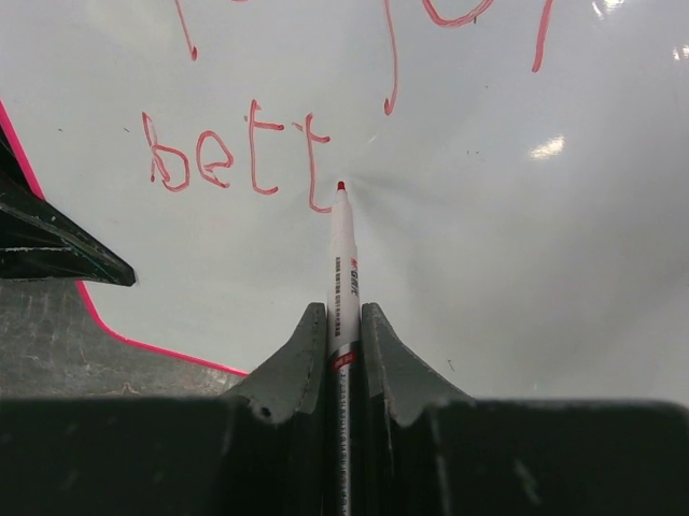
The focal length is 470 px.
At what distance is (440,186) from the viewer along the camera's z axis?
0.597ft

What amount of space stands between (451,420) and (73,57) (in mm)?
213

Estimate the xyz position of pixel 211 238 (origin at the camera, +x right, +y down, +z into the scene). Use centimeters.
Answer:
(-6.7, -1.0, 23.6)

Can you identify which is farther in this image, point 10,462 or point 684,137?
point 684,137

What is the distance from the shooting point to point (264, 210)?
0.214 meters

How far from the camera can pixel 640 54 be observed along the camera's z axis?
0.135m

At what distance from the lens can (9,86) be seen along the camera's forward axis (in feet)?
0.675

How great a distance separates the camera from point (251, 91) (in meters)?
0.177

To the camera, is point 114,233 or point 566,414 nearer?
point 566,414

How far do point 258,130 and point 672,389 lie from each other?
8.98 inches

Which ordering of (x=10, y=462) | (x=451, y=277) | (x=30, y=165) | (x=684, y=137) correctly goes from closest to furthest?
(x=10, y=462) < (x=684, y=137) < (x=451, y=277) < (x=30, y=165)

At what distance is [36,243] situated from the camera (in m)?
0.256

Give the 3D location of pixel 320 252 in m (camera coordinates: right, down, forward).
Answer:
(-0.011, -0.003, 0.223)

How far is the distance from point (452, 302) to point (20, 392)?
336 mm

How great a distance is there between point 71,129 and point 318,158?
118 mm

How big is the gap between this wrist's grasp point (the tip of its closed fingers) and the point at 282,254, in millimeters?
89

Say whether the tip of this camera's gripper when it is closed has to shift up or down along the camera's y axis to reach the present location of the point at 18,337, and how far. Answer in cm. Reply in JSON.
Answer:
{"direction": "down", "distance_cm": 4.3}

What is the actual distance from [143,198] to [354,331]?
15.5cm

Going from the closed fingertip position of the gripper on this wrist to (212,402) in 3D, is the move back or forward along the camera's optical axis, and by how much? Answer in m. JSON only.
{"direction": "back", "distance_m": 0.113}

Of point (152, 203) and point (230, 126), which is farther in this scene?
point (152, 203)

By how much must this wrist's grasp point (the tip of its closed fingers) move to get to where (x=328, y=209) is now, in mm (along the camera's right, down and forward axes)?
(-8, -39, 55)

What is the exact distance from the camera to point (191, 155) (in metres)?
0.205

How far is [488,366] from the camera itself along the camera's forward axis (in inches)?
9.64

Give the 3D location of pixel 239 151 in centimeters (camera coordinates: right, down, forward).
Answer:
(-4.4, -4.5, 19.6)

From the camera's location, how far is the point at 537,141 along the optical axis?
16.0 centimetres

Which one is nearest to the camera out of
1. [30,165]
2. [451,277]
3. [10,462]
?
[10,462]

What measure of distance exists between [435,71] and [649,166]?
0.261ft
